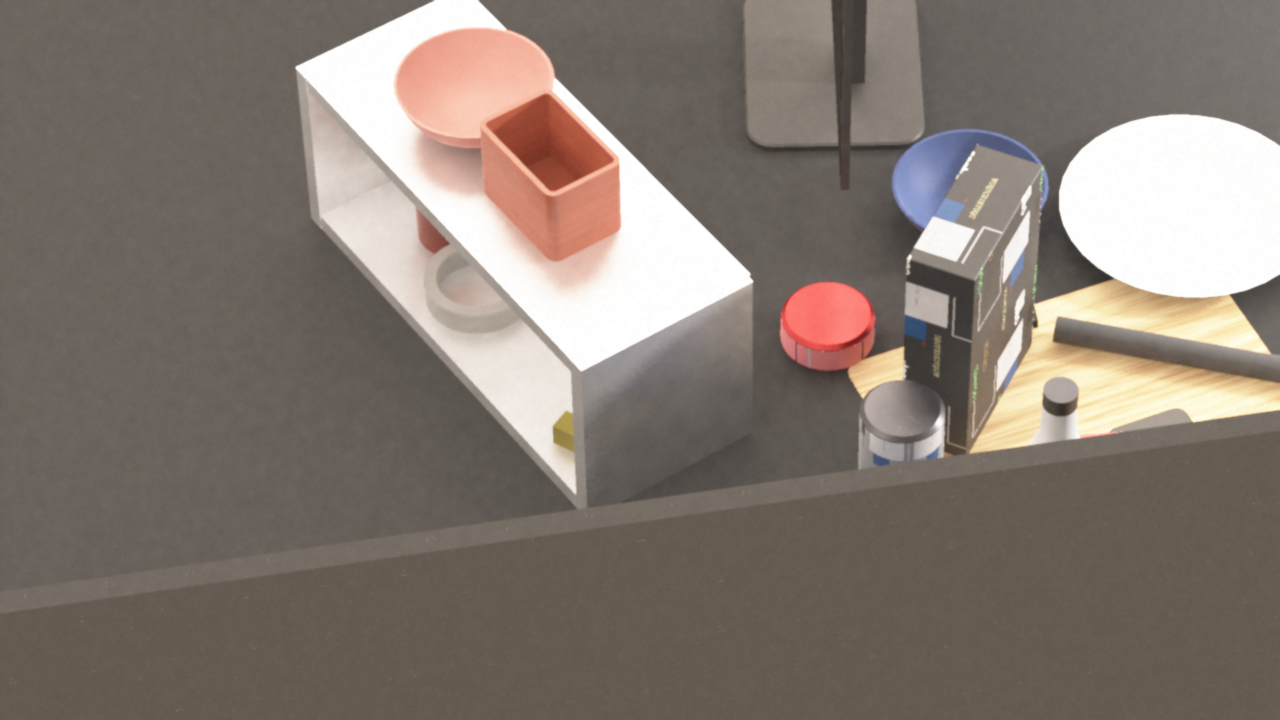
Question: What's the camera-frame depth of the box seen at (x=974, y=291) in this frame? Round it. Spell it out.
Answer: Three hundred eighty-five centimetres.

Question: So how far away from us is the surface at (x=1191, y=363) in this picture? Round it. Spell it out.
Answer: Four hundred six centimetres.

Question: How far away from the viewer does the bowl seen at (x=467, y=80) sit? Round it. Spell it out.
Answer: Four hundred six centimetres.

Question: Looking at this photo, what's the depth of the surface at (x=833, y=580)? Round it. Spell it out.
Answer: Three hundred thirty-one centimetres.

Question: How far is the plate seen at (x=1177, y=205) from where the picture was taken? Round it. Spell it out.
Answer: Four hundred twenty-one centimetres.

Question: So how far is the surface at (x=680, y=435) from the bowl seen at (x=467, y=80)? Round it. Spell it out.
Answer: Thirty-eight centimetres.

